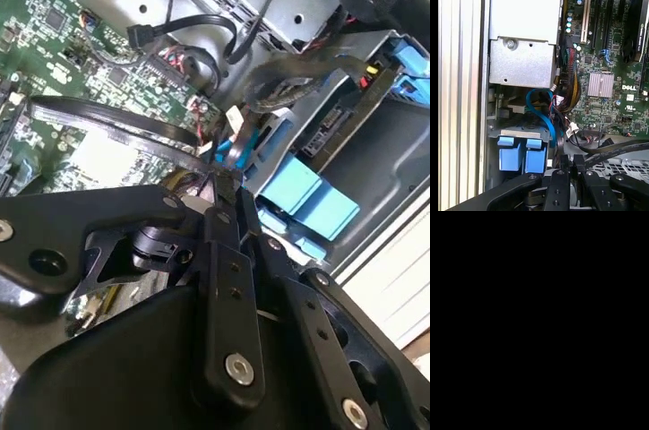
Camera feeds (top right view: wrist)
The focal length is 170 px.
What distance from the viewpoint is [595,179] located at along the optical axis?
0.104 metres

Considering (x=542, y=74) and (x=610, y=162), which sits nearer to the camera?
(x=542, y=74)

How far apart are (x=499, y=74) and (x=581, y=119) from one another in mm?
194

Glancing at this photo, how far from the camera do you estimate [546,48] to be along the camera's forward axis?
0.171 meters

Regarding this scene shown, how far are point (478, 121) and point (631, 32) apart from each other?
0.806 feet

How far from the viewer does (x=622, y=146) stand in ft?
0.619

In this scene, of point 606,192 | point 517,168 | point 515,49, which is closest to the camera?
point 606,192

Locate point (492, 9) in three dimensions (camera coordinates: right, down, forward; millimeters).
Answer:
(-48, -91, 169)

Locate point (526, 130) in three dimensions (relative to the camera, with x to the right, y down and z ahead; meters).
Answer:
(-0.019, 0.029, 0.202)

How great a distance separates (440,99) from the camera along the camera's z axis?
35.7 centimetres

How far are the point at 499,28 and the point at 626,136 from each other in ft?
0.968

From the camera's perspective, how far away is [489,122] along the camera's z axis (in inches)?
7.84

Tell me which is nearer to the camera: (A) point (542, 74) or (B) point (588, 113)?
(A) point (542, 74)

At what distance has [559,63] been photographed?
0.311m

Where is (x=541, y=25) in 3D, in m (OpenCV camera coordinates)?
(-0.001, -0.077, 0.167)

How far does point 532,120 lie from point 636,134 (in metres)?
0.211

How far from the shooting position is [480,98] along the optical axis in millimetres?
178

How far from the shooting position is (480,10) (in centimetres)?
16.6

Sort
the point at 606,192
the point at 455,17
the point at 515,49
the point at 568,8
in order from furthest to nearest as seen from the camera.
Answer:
the point at 455,17, the point at 568,8, the point at 515,49, the point at 606,192

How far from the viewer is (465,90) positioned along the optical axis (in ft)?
1.159

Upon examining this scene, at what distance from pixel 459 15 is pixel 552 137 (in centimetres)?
28.9

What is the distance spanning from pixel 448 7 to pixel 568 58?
0.256m

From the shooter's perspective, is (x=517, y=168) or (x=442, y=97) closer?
(x=517, y=168)
